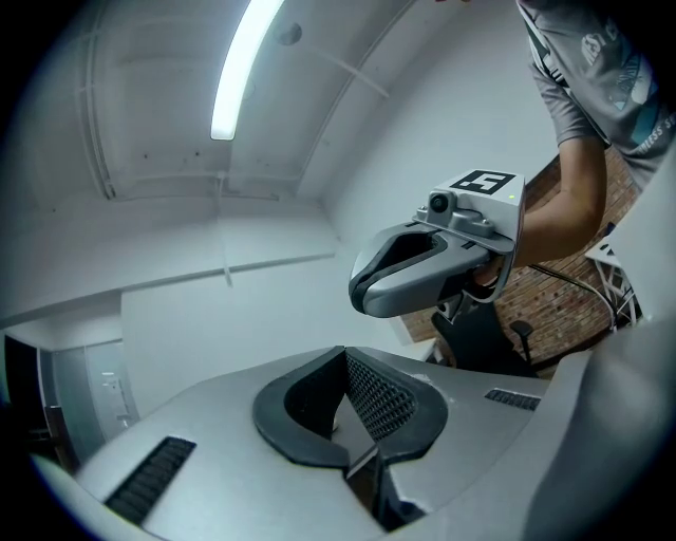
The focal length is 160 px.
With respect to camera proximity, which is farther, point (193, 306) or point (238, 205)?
point (238, 205)

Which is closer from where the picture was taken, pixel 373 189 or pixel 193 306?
pixel 193 306

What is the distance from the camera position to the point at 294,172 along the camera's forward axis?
1822 millimetres

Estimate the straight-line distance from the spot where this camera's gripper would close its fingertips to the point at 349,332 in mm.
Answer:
1592

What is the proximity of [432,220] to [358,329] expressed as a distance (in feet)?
5.482

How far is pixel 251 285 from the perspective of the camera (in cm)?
133.3

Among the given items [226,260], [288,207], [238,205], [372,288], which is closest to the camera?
[372,288]

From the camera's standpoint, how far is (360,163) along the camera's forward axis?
1.655 meters

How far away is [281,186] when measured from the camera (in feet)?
6.463

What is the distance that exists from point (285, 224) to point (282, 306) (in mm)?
994

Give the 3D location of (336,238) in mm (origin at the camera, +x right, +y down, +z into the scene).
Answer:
(-67, -424, 2121)

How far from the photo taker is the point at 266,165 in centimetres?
164.3

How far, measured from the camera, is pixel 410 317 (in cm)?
168.0

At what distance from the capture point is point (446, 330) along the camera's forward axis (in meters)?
1.098

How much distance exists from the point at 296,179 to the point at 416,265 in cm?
217.2

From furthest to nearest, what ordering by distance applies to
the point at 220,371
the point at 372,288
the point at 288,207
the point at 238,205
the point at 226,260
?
the point at 288,207
the point at 238,205
the point at 226,260
the point at 220,371
the point at 372,288

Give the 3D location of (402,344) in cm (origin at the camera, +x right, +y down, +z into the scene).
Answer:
(71.5, 87.7, 169.6)

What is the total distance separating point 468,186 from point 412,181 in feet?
4.956

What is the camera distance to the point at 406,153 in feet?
4.191

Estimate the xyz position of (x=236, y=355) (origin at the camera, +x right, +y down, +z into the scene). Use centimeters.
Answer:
(-80.4, 65.6, 100.8)

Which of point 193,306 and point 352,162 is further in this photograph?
point 352,162

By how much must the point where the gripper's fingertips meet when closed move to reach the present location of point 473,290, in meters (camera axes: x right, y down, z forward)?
(0.103, -0.036, 0.002)

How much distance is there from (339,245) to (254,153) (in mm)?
1525

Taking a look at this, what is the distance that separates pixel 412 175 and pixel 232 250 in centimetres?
184.3

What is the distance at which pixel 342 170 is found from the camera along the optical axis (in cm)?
185.8

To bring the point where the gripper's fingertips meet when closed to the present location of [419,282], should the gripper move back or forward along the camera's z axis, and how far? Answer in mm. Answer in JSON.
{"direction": "back", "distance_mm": 21}

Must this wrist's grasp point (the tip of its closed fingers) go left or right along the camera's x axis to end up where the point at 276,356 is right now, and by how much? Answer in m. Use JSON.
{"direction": "left", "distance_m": 0.537}
